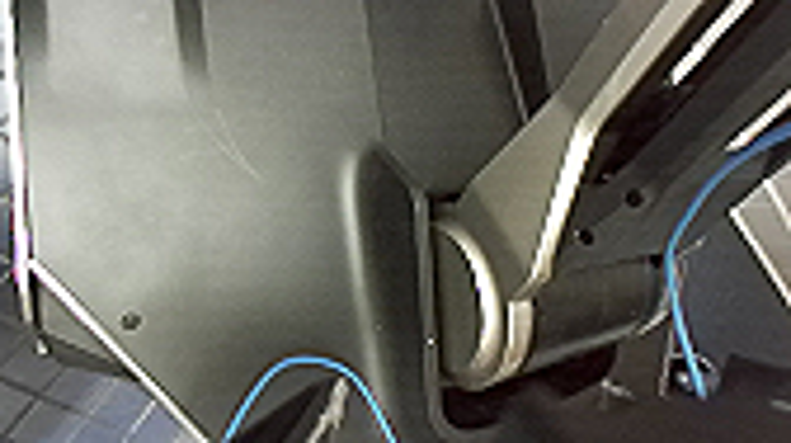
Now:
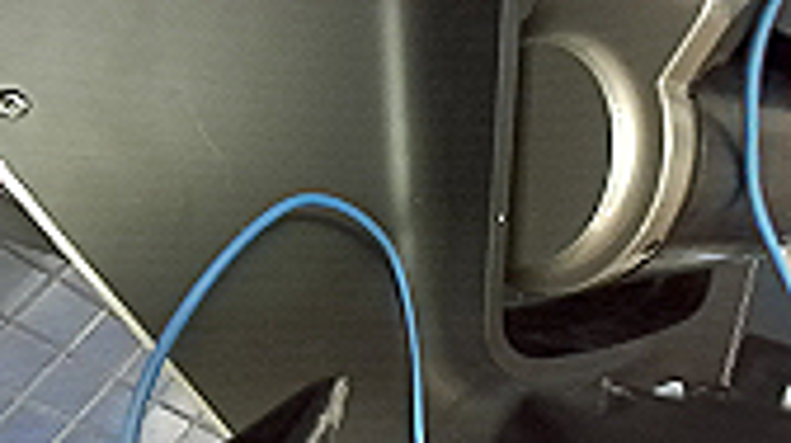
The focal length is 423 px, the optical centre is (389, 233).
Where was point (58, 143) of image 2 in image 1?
[156, 337]
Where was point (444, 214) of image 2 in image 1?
[395, 338]
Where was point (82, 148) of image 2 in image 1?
[168, 337]
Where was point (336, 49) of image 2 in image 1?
[315, 239]
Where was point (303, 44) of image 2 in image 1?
[293, 242]
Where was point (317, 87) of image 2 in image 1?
[304, 267]
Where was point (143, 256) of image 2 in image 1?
[206, 396]
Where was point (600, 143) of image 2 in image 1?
[477, 302]
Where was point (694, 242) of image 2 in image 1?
[553, 351]
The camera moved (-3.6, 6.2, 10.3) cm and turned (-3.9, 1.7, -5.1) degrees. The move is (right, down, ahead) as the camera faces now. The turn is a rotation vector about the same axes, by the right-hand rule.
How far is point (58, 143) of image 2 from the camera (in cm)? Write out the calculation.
Same point in image 1: (156, 337)
Lens distortion: small
With the camera's turn undone = (156, 337) rotated by (3.9, -1.7, 5.1) degrees = (135, 287)
Parallax in y = 287 − 143 = 144 px
Pixels from centre = 287 − 233 = 54 px
Depth = (focal length × move down − pixels from centre × move ahead) / parallax = (423 × 6.2 − 54 × 10.3) / 144 = (2622.6 − 556.2) / 144 = 2066.4 / 144 = 14.4 cm
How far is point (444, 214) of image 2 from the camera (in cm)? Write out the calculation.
Same point in image 1: (395, 338)
Lens distortion: small
With the camera's turn undone = (395, 338) rotated by (3.9, -1.7, 5.1) degrees = (375, 308)
Parallax in y = 308 − 214 = 94 px
Pixels from centre = 308 − 233 = 75 px
Depth = (focal length × move down − pixels from centre × move ahead) / parallax = (423 × 6.2 − 75 × 10.3) / 94 = (2622.6 − 772.5) / 94 = 1850.1 / 94 = 19.7 cm
